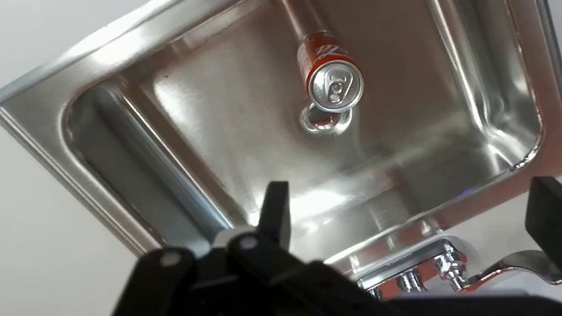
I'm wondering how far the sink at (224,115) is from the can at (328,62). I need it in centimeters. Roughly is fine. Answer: 17 centimeters
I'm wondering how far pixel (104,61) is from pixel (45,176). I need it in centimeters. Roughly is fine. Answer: 16 centimeters
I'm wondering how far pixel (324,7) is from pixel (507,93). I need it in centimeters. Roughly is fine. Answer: 23 centimeters
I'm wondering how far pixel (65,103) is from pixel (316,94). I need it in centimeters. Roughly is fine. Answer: 22 centimeters
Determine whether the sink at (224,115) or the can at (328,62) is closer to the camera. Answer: the can
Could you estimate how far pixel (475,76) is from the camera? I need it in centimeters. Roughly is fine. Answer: 50 centimeters
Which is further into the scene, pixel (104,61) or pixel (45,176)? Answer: pixel (45,176)
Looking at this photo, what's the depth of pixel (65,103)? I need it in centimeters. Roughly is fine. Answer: 41 centimeters
